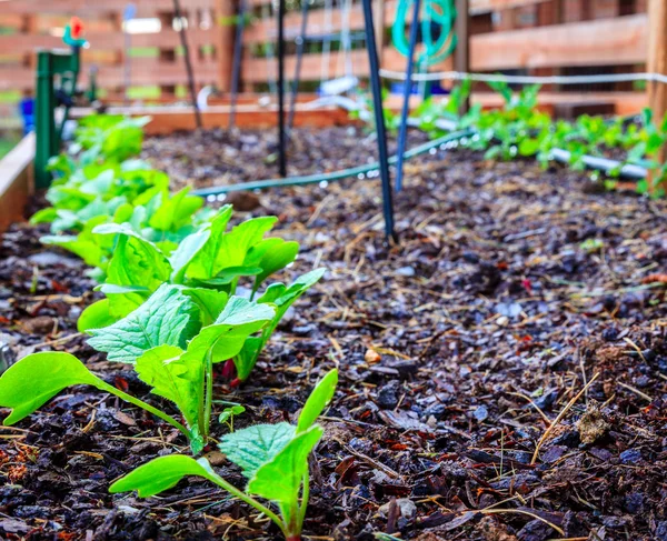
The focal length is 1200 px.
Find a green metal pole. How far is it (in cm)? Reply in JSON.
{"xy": [43, 118], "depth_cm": 307.3}
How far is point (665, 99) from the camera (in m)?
2.614
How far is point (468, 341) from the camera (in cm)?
195.0
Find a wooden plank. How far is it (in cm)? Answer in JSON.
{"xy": [221, 117], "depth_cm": 414.6}
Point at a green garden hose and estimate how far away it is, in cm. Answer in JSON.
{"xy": [332, 174], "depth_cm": 278.0}
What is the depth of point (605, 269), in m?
2.179
